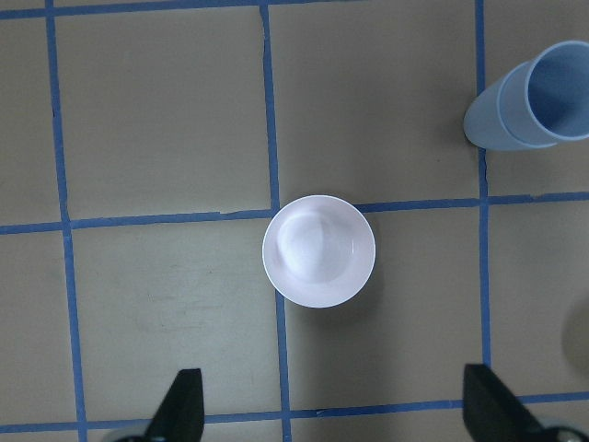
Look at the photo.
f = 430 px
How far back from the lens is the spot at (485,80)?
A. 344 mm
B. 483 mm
B.
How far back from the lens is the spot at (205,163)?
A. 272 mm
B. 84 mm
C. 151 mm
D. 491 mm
D.
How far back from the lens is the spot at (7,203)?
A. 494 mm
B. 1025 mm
A.
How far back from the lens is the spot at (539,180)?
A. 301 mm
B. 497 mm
B.
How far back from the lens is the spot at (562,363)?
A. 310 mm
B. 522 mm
B.
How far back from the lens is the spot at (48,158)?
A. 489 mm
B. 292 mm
A.
